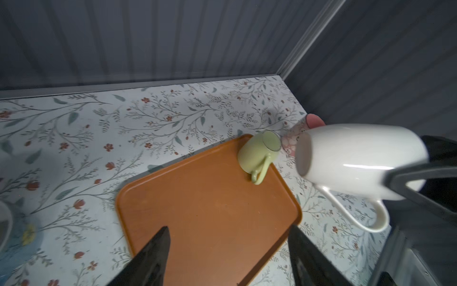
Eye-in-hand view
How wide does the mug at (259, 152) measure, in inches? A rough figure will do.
3in
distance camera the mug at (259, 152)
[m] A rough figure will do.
0.37m
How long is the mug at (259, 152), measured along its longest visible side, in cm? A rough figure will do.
12cm
